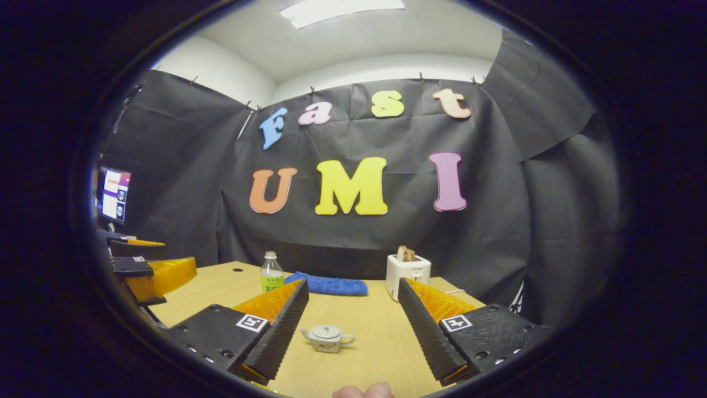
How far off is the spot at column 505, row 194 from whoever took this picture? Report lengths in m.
Approx. 0.656 m.
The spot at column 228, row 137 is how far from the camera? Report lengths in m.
Approx. 1.145 m.
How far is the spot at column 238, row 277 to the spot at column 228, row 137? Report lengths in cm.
Approx. 129.0 cm.
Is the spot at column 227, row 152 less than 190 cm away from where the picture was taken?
Yes.
